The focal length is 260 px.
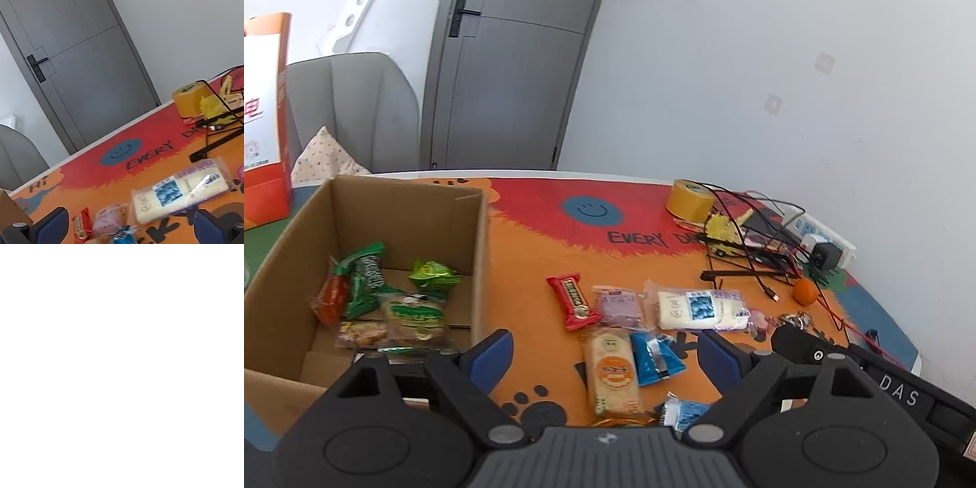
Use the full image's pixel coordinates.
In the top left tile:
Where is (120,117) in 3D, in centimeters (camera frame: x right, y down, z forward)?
(-1.4, -3.7, 211.4)

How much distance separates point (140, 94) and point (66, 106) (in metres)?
0.610

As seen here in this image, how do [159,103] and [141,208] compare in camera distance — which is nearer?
[141,208]

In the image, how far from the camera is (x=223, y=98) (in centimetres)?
42.6

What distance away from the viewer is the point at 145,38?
5.588ft

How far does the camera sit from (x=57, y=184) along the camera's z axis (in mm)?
525

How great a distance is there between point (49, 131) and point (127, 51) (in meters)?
0.893

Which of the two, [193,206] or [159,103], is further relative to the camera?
[159,103]

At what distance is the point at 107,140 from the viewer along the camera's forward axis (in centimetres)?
61.7

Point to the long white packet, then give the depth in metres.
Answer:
[179, 194], 0.283 metres

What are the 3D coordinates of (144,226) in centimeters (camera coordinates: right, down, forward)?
(2.8, 12.8, 29.5)

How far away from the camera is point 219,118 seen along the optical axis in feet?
1.413

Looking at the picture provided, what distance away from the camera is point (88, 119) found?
205.0 centimetres

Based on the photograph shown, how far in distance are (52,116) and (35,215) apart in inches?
62.45

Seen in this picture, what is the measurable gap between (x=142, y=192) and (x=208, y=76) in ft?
3.328

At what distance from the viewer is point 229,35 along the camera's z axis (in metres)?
0.872

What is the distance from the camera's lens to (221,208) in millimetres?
262
